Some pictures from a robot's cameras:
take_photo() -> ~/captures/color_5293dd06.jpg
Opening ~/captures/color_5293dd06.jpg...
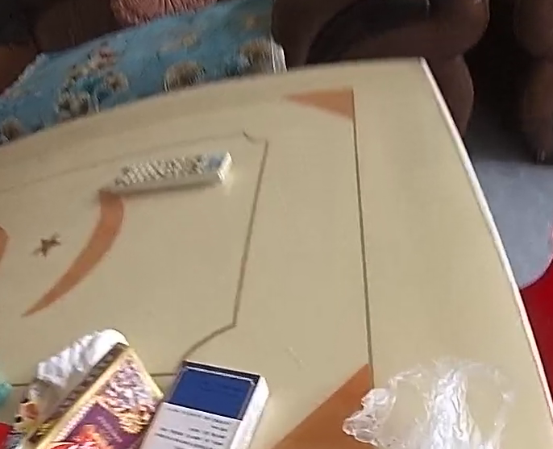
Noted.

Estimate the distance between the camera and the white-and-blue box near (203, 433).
About 274 millimeters
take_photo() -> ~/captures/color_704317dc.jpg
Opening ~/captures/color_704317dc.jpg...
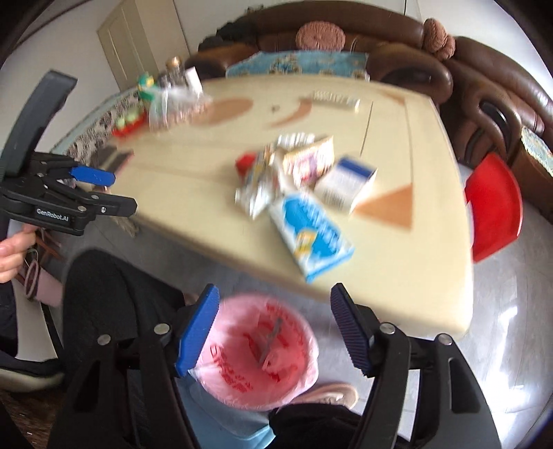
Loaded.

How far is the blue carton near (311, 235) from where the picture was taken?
About 243 millimeters
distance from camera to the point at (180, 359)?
About 64 millimeters
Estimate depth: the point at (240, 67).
About 1107 millimeters
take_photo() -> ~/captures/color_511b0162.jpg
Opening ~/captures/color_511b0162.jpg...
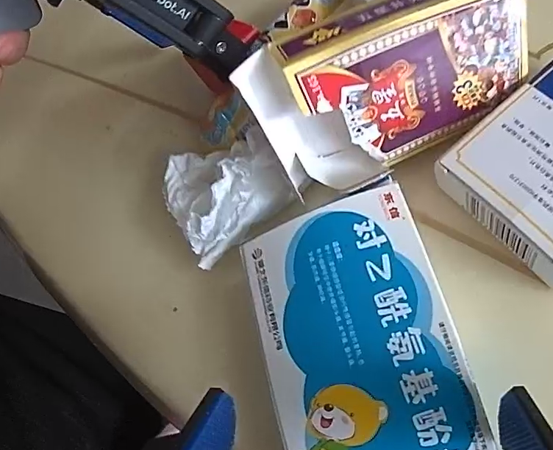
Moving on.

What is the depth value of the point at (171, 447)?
About 87 millimeters
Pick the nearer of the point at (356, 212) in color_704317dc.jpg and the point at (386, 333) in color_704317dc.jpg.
The point at (386, 333) in color_704317dc.jpg
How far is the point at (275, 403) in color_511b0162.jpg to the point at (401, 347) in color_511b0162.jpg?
About 44 millimeters
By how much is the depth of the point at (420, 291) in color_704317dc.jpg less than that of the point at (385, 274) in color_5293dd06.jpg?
172 millimeters
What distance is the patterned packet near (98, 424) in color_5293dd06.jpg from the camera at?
About 267 millimeters
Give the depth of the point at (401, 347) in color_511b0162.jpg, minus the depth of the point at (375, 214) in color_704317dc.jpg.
-148 millimeters
